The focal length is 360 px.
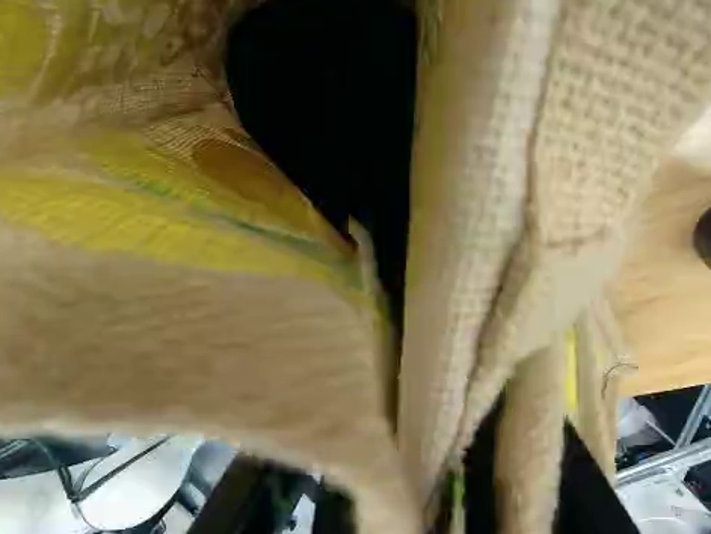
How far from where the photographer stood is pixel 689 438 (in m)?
0.505

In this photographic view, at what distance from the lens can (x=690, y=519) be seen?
516 millimetres

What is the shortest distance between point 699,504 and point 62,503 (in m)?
0.953

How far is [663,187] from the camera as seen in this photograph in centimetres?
24.5

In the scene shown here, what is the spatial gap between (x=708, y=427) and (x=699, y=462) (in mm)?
55

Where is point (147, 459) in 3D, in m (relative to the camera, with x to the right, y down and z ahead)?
(-0.331, 0.310, 0.651)

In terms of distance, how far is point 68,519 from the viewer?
0.564 metres

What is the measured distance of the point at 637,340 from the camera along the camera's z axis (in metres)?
0.309

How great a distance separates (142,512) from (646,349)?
2.386 ft

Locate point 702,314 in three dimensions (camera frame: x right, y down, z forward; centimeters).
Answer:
(30.4, 4.3, 27.6)

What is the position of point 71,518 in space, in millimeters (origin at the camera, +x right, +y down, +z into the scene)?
(-389, 347, 566)

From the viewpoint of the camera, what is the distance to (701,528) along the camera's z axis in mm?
514

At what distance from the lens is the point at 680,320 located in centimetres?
28.5

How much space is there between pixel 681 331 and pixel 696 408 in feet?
1.296

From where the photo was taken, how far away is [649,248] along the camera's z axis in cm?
27.0

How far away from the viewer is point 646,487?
1.725 ft
